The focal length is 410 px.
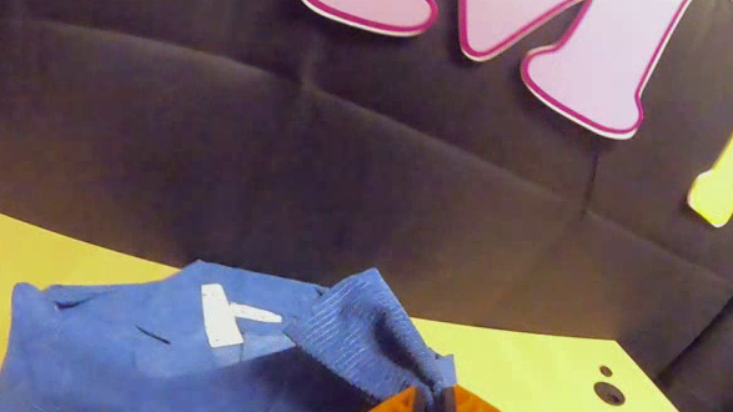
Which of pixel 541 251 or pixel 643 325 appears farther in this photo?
pixel 643 325

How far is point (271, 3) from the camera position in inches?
10.46

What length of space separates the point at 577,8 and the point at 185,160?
14.34 inches

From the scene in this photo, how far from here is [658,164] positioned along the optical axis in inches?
13.98

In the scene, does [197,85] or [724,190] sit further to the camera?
[724,190]

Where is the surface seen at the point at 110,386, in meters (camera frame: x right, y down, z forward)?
(-0.208, 0.148, 0.234)

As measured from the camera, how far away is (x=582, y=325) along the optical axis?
0.504 m

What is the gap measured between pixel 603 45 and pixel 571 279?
0.318m

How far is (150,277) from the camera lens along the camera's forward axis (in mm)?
384

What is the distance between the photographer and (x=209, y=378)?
282 millimetres

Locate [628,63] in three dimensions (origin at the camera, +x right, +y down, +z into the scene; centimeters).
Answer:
(23.2, -15.9, 28.9)

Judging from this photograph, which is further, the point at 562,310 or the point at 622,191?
the point at 562,310

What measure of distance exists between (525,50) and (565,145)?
0.111 meters

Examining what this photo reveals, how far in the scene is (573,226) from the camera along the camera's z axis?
1.295ft

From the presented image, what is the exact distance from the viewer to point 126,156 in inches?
12.51

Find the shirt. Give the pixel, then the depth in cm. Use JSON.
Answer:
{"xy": [131, 395], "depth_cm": 23.6}

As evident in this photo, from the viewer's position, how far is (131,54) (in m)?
0.270

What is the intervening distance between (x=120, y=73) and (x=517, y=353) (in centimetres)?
55.5
